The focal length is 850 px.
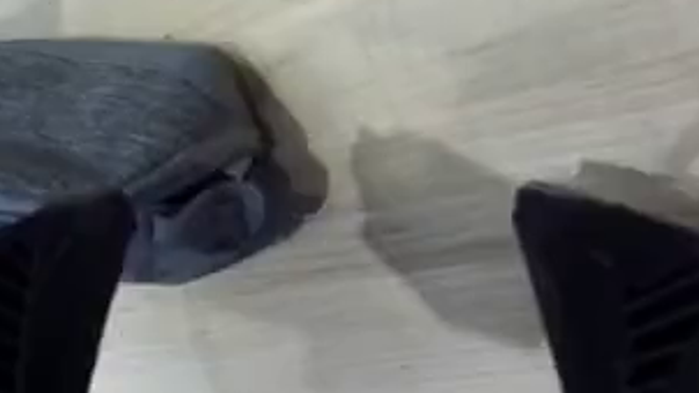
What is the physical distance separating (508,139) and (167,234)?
0.336ft

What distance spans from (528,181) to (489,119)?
2.1 centimetres

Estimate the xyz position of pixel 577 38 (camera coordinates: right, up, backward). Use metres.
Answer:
(0.059, 0.041, -0.221)

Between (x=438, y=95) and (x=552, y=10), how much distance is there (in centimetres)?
4.1

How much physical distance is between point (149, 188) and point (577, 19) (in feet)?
0.419

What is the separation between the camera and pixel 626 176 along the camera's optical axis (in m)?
0.219

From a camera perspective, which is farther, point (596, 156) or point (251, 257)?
point (251, 257)

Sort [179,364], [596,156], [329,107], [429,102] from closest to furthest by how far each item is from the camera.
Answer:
[596,156] < [429,102] < [329,107] < [179,364]

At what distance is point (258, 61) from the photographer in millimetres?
287

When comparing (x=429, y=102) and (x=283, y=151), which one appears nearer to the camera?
(x=429, y=102)

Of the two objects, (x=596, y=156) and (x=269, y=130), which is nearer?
(x=596, y=156)

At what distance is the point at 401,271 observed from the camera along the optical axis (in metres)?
0.263

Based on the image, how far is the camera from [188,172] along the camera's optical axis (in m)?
0.249

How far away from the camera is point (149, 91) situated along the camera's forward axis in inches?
10.53

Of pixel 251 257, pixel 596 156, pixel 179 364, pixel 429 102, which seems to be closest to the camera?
pixel 596 156

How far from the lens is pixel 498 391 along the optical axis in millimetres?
249

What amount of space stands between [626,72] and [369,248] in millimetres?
96

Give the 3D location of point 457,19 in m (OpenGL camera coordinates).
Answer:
(0.031, 0.051, -0.241)

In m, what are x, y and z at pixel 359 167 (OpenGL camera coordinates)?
(0.003, 0.009, -0.268)

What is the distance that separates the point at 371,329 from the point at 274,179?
0.059 meters

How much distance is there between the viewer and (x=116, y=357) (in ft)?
1.160

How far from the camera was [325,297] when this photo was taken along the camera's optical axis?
0.929ft

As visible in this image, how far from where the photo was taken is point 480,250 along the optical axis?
0.246m
